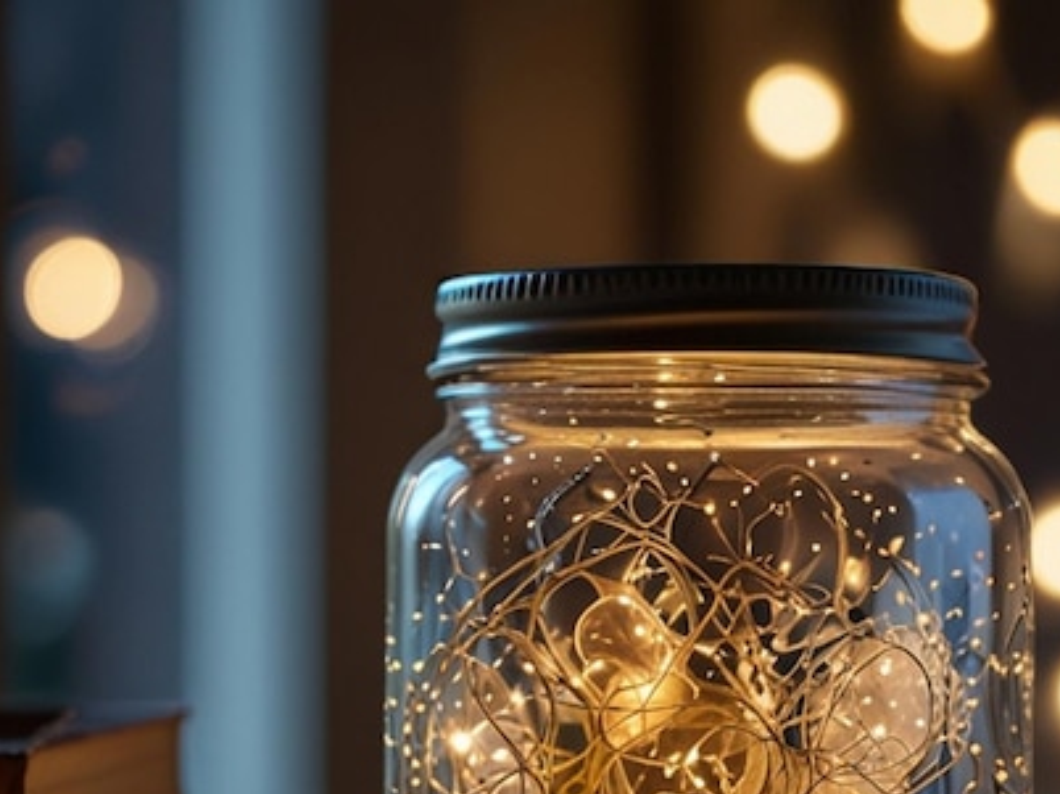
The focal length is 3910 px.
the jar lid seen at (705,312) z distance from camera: 64 centimetres
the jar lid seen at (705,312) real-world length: 9 centimetres
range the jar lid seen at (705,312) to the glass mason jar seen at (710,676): 6 centimetres
